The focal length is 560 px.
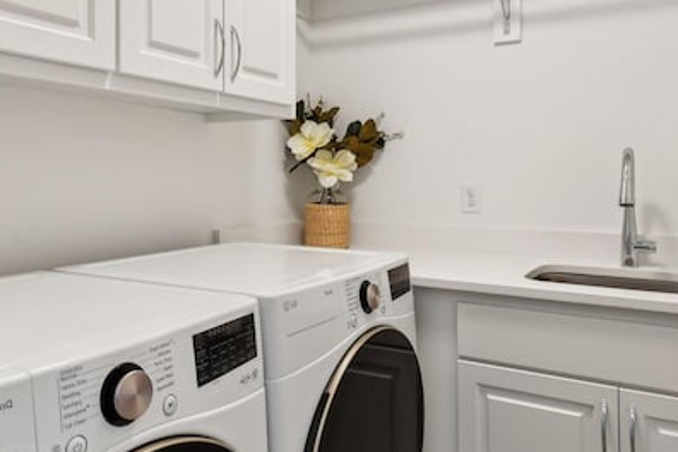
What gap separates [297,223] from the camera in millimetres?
2264

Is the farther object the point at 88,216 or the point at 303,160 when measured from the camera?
the point at 303,160

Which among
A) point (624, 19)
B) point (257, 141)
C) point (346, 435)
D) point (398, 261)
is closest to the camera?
point (346, 435)

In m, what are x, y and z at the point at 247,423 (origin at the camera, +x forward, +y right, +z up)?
(0.92, -0.14, -0.31)

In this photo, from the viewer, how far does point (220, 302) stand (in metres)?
0.96

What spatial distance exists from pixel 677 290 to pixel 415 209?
0.92 meters

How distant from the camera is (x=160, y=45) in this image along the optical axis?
127cm

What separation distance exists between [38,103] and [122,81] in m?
0.28

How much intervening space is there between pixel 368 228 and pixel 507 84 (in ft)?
2.55

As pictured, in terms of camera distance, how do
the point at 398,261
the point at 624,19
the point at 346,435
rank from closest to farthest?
the point at 346,435
the point at 398,261
the point at 624,19

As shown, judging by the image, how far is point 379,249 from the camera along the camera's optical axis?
7.23 feet

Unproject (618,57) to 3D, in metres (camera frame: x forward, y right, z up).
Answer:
(1.79, 0.92, 0.55)

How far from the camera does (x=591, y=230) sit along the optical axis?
187 cm

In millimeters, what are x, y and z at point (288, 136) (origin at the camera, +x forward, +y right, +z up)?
(2241, -202, 365)

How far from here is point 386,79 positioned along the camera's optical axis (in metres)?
2.22

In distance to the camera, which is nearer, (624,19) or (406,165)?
(624,19)

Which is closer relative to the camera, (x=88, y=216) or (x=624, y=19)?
(x=88, y=216)

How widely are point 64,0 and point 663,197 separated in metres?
1.74

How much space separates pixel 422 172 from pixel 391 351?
0.99 meters

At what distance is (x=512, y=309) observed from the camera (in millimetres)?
1496

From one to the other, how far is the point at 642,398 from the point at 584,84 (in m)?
1.02

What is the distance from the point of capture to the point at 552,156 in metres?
1.92

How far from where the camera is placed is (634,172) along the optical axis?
1.75 metres
